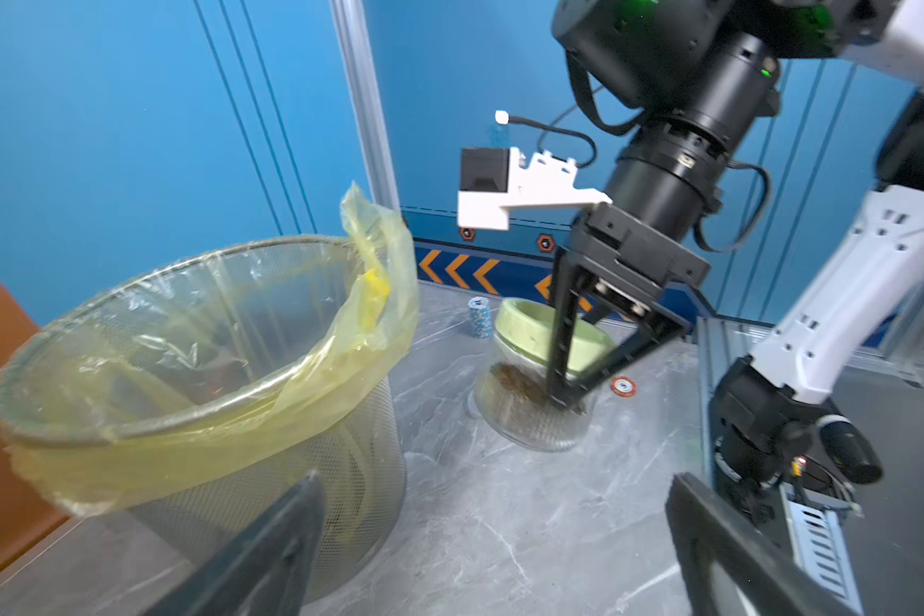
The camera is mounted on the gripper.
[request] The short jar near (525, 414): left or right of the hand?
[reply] The short jar near (525, 414) is positioned to the gripper's right.
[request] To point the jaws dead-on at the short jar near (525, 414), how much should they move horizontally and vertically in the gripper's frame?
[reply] Aligning the claw with the short jar near (525, 414) in the gripper frame takes 1.5 cm right and 7.3 cm down.
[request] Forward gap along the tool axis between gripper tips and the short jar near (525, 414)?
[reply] The along-axis distance from the fingertips to the short jar near (525, 414) works out to 10.0 cm.
